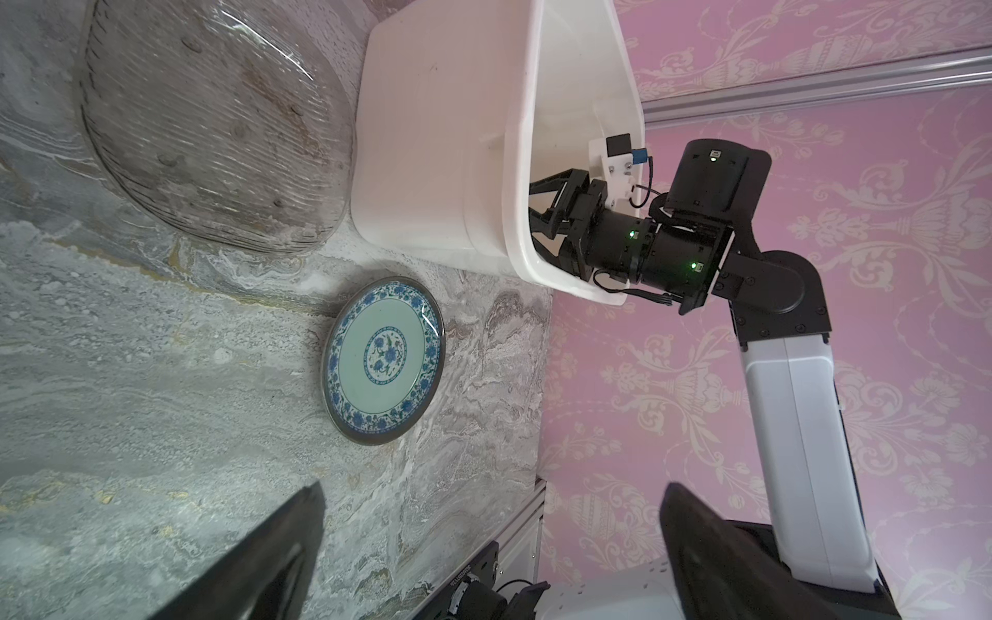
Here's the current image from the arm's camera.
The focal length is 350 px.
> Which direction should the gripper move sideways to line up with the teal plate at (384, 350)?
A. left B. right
A
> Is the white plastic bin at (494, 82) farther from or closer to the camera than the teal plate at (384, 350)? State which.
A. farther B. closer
B
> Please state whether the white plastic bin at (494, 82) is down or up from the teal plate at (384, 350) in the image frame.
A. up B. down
A
